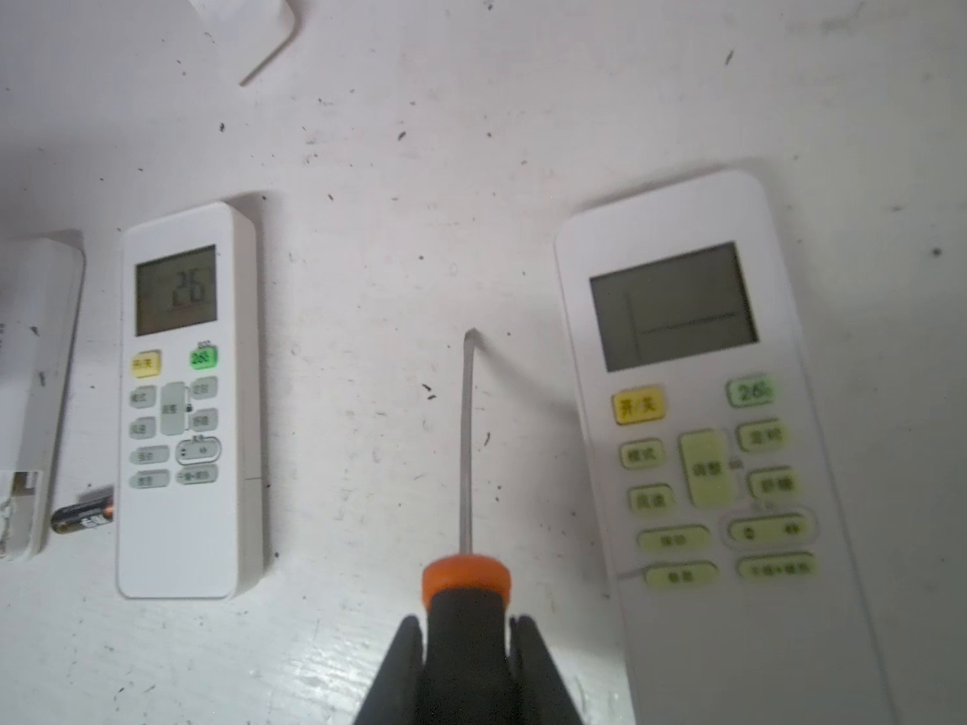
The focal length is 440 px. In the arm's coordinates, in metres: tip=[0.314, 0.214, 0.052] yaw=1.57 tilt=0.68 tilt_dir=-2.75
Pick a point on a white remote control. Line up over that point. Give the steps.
White remote control: at (759, 691)
Where the gripper would land: (462, 638)
Offset right in the image ≈ 0.061 m
Offset up in the image ≈ -0.013 m
Image right, in the arm's axes = (cos(yaw), sin(yaw)) = (cos(1.57), sin(1.57)) = (0.001, 1.000)
Image up, in the arm's axes = (-sin(yaw), cos(yaw)) = (-1.000, 0.001)
Move = offset right × image right + offset up × image up = 0.061 × (0.001, 1.000) + (-0.013) × (-1.000, 0.001) = (0.013, 0.061) m
Target = tip + move = (0.314, 0.214) + (0.013, 0.061) = (0.327, 0.275) m
Distance to move = √(0.013² + 0.061²) = 0.062 m
Lined up before the move (within 0.02 m)? 0.062 ≥ 0.02, so no
